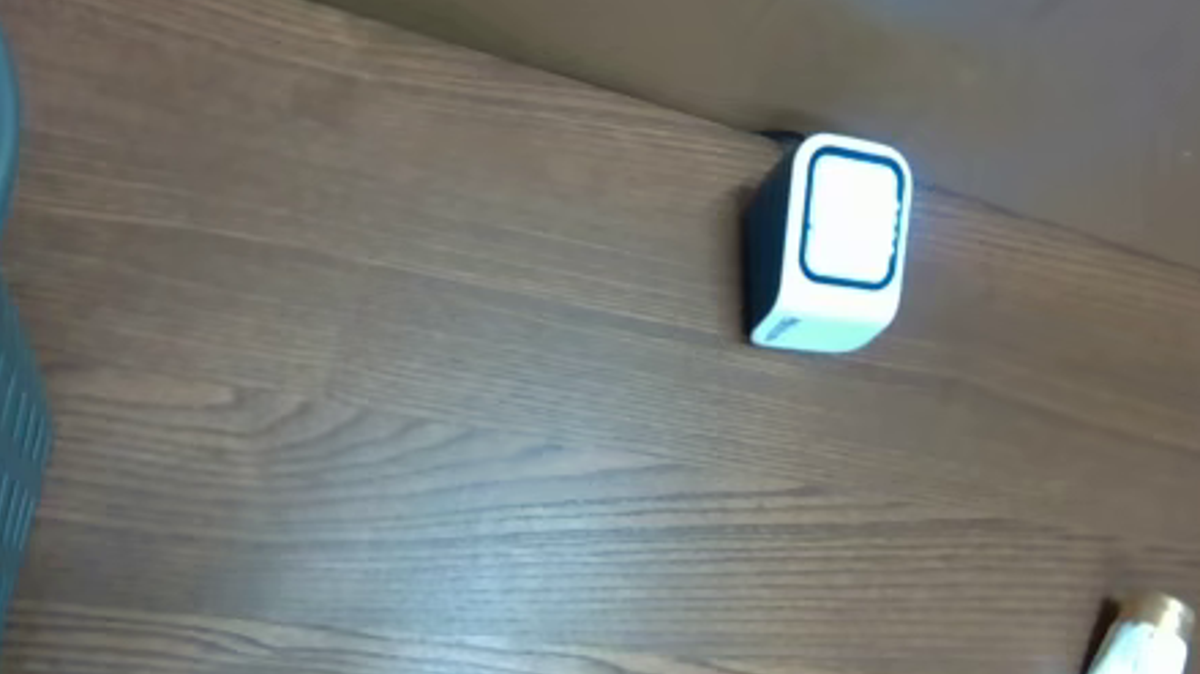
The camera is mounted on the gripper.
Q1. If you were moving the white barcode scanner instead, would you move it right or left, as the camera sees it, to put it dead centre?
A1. left

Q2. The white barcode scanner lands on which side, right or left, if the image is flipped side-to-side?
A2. left

